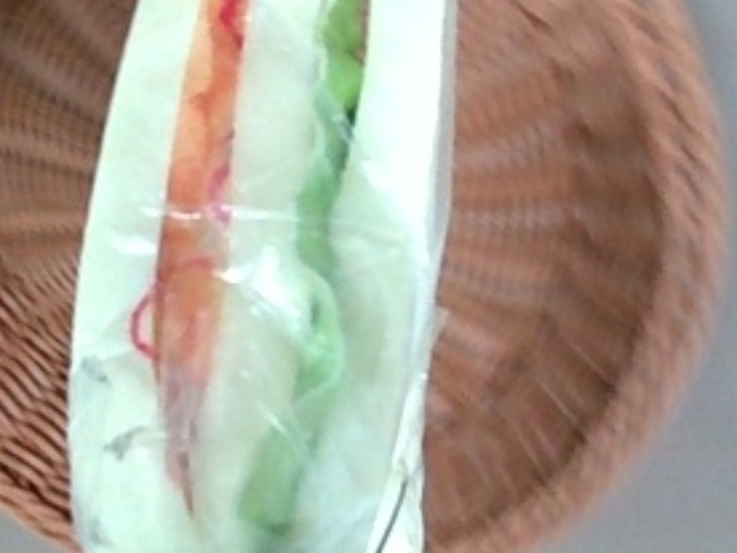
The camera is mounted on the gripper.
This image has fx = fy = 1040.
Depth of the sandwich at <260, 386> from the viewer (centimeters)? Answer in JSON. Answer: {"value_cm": 12.3}
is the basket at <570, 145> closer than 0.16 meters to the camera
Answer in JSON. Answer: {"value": false}
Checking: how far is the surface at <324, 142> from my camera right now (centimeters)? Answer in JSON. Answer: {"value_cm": 13.9}
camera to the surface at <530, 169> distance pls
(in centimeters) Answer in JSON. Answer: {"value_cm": 33.9}
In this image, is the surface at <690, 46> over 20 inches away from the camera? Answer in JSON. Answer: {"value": false}
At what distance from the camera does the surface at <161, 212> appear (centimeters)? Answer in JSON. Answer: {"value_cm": 13.4}
